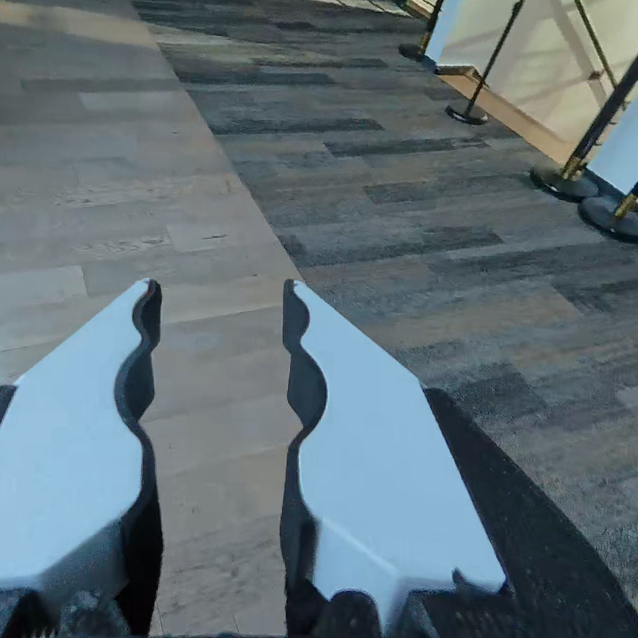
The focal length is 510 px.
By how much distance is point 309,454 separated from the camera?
81 mm

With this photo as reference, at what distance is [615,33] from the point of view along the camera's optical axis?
14.413 feet

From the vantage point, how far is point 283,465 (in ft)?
4.356

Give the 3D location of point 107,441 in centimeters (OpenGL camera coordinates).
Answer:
(-3.5, -2.0, -7.6)

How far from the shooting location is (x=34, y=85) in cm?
242.2

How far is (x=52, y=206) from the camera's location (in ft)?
5.916

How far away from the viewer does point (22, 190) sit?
5.969ft

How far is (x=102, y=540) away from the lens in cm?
6.2

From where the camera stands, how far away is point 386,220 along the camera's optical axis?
91.62 inches

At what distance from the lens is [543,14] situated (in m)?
3.941
